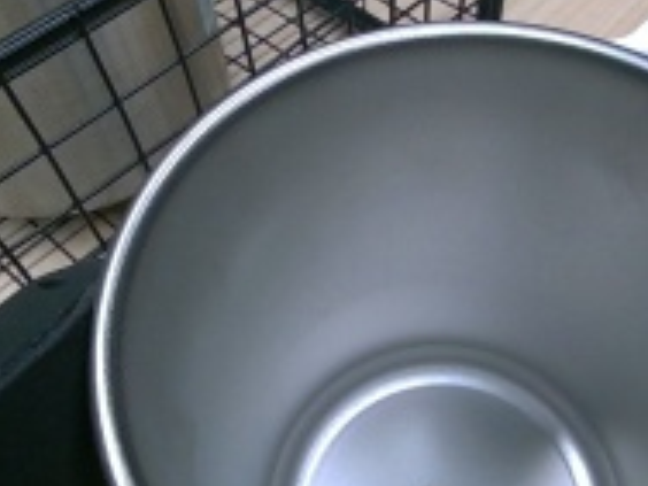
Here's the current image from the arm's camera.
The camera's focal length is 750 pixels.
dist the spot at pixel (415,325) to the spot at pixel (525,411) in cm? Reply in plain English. The actual distance between the spot at pixel (415,325) and the spot at pixel (525,411) is close to 2.3cm.
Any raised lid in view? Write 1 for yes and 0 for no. 0
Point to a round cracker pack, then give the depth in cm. I don't see a round cracker pack.
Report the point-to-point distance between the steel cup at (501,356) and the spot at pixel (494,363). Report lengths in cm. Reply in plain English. The distance separating the steel cup at (501,356) and the spot at pixel (494,363) is roughly 0.2cm.
